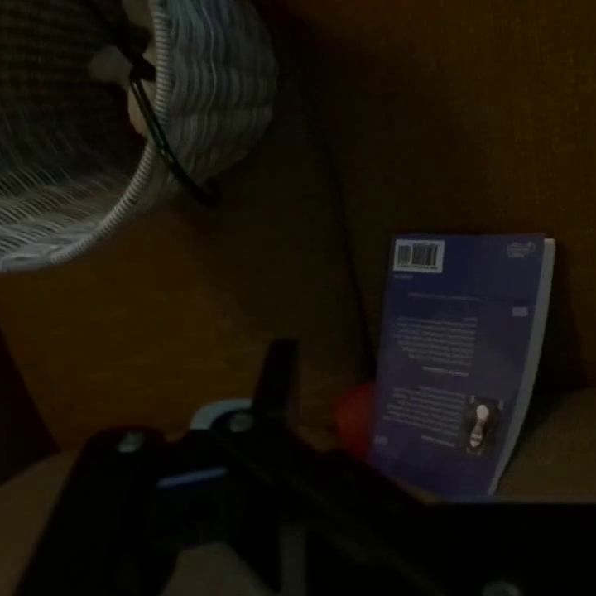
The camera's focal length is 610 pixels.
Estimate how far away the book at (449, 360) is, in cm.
58.7
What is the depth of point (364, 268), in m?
0.62
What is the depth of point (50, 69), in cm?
58.0
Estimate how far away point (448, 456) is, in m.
0.53
